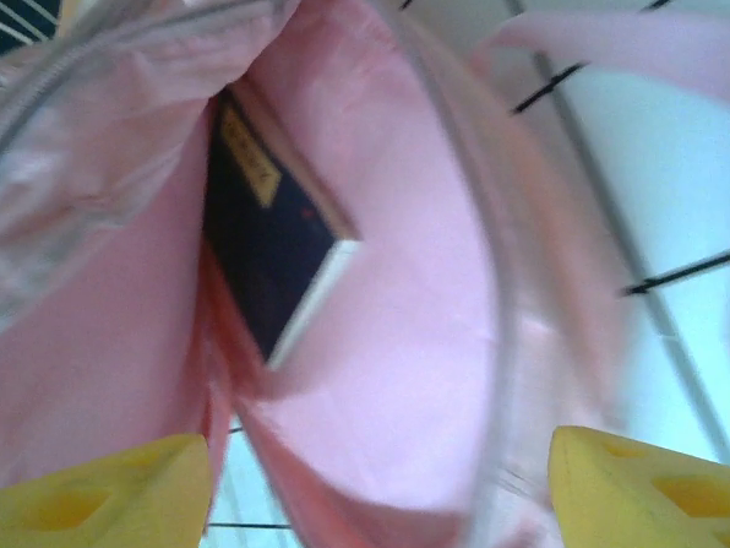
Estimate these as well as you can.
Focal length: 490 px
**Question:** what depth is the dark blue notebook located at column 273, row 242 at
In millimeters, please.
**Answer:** 308 mm.

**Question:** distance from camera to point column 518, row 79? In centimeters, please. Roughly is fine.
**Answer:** 23 cm.

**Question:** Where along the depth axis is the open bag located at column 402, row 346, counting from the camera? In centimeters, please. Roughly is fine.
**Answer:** 26 cm.

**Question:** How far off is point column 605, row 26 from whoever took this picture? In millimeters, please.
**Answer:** 202 mm.

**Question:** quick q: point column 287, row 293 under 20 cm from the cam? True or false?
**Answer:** False.

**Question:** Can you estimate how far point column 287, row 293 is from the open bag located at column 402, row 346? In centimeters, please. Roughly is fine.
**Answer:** 9 cm.

